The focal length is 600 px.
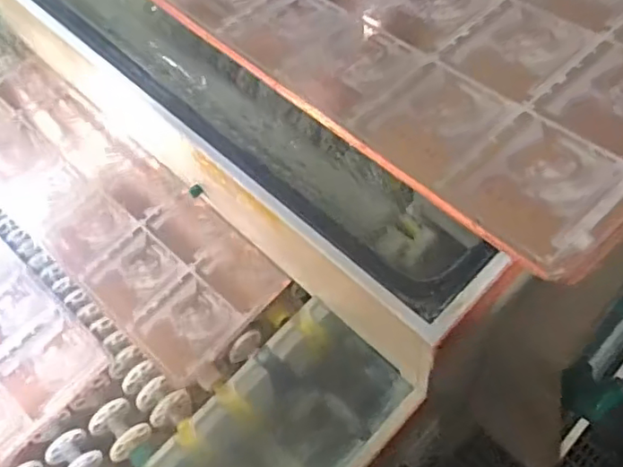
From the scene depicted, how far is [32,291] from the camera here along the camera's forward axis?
644 mm

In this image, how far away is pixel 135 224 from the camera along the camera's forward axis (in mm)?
667

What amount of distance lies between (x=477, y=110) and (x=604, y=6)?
5.18 inches

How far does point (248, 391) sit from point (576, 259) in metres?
0.30

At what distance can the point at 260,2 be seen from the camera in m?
0.53

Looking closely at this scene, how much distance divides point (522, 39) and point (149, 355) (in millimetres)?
432

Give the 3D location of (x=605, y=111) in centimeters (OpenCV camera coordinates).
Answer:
(18.7, -7.8, 37.4)

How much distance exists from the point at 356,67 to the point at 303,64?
0.145ft

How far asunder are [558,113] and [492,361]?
339mm

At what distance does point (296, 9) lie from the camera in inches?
19.95

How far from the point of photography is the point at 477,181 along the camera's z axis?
0.37m

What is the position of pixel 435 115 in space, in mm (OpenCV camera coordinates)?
(85, -81, 404)

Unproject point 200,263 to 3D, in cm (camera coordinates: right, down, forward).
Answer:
(-11.3, 3.0, 63.0)

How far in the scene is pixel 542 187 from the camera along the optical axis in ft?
1.17

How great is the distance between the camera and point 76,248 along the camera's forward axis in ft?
2.17

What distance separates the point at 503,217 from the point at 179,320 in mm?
368

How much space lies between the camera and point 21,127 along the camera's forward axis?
750mm

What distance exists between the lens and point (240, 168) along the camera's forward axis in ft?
1.56
